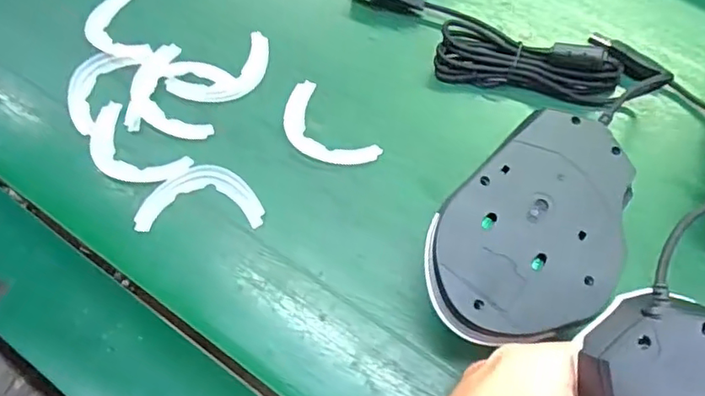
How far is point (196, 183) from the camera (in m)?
0.30
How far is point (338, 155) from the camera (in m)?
0.32
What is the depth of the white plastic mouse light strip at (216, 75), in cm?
34.6
